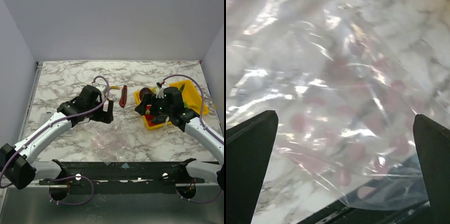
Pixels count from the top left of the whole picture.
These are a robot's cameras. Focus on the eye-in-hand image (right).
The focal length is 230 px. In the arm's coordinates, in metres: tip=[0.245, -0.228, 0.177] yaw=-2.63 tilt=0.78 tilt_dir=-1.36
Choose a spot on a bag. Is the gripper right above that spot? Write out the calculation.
Bag: at (327, 94)
Going straight down, the gripper lands at: (312, 88)
Error right in the picture ≈ 0.020 m
Error up in the picture ≈ -0.009 m
Picture right, in the arm's axes = (cos(yaw), sin(yaw)) = (cos(-2.63), sin(-2.63)) = (-0.872, -0.490)
Picture up, in the arm's axes = (-sin(yaw), cos(yaw)) = (0.490, -0.872)
Move = error right × picture right + error up × picture up = 0.020 × (-0.872, -0.490) + (-0.009) × (0.490, -0.872) = (-0.022, -0.002) m
Target = tip + move = (0.245, -0.228) + (-0.022, -0.002) = (0.223, -0.230) m
Length of the move = √((-0.022)² + (-0.002)²) = 0.022 m
Lined up (within 0.02 m)? 0.022 ≥ 0.02, so no
